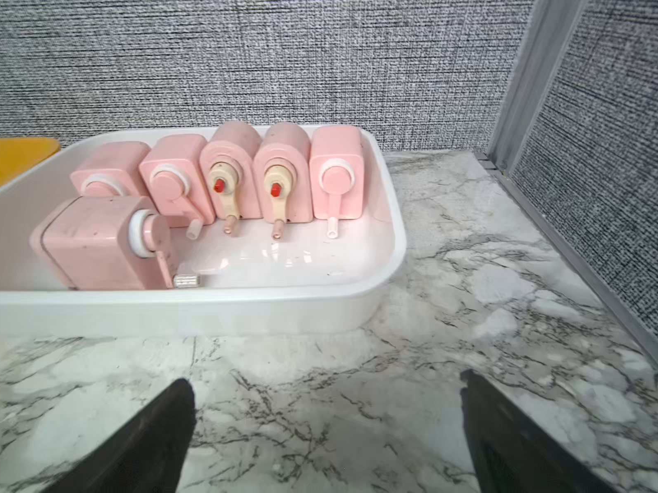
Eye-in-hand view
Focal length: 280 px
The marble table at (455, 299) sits 239 mm from the camera.
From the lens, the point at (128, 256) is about 198 mm away.
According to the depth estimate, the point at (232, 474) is 160 mm from the camera.
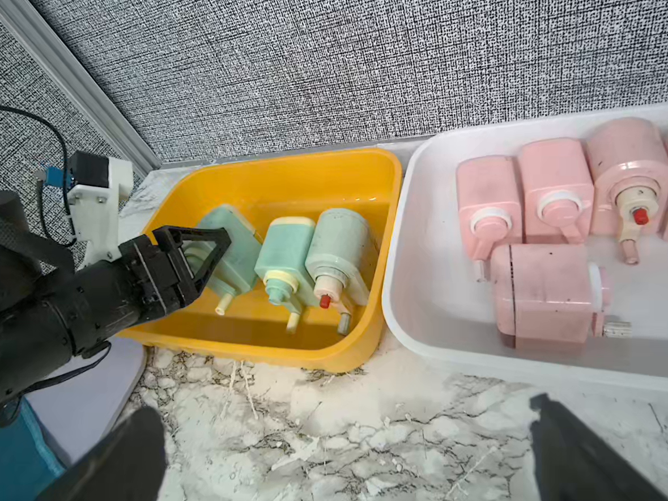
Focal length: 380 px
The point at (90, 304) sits 288 mm from the camera.
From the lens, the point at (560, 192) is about 318 mm away.
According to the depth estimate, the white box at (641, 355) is 297 mm from the camera.
